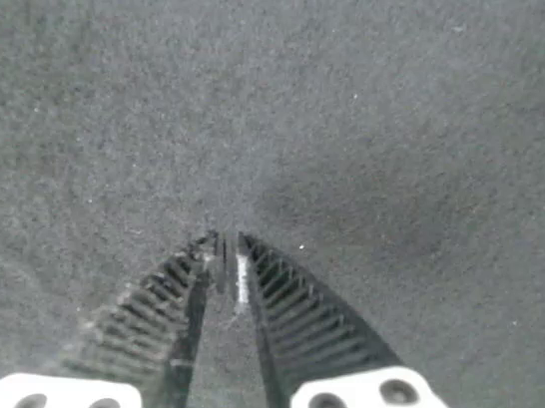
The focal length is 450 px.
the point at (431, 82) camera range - 12.3cm
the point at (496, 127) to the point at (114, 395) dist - 11.6cm
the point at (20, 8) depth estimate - 11.1cm
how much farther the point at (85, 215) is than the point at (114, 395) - 6.3cm
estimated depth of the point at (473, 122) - 12.8cm
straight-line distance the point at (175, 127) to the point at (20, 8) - 4.8cm
